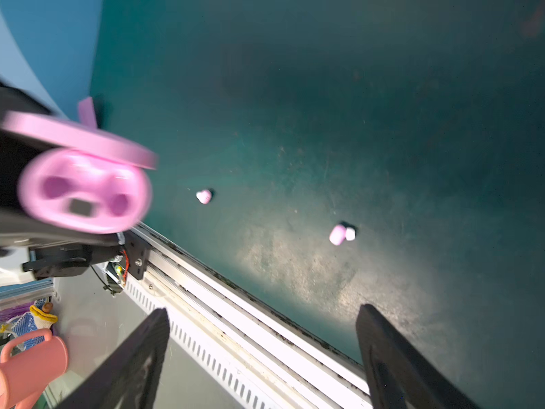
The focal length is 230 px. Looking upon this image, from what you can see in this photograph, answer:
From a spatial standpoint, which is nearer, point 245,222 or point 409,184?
point 409,184

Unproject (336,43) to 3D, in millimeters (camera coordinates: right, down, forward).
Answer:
(75, -179, 266)

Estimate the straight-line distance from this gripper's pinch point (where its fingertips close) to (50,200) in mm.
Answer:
106

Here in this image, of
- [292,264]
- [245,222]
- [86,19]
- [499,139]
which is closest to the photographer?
[499,139]

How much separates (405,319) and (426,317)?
18 mm

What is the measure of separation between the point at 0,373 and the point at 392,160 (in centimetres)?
84.3

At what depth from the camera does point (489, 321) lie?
21.9cm

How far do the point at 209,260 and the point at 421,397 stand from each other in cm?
32.8

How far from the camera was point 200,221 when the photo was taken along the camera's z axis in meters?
0.372

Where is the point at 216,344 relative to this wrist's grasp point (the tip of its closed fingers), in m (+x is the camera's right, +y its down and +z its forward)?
(-0.078, 0.154, 0.260)

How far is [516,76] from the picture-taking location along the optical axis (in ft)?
0.664

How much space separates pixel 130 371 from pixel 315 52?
32.1cm

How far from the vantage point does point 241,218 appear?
13.16 inches

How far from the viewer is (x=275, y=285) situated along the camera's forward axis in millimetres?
312

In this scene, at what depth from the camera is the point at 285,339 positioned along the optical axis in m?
0.309

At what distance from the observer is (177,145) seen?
394mm

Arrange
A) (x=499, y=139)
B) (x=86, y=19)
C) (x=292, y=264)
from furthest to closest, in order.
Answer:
(x=86, y=19)
(x=292, y=264)
(x=499, y=139)

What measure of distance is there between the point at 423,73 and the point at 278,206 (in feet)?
0.665

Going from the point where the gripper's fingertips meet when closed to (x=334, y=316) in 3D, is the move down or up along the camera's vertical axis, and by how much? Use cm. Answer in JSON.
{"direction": "down", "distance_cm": 7.5}

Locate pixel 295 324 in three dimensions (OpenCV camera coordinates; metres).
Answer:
(0.027, 0.140, 0.303)

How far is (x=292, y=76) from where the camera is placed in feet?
0.959

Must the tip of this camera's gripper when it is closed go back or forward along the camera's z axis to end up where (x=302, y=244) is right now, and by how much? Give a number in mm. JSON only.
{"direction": "forward", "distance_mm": 195}

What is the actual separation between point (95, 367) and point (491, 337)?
27.95 inches

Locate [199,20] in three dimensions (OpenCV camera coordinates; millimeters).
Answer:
(-128, -298, 368)

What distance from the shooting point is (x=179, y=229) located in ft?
1.297

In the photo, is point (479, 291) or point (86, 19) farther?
point (86, 19)
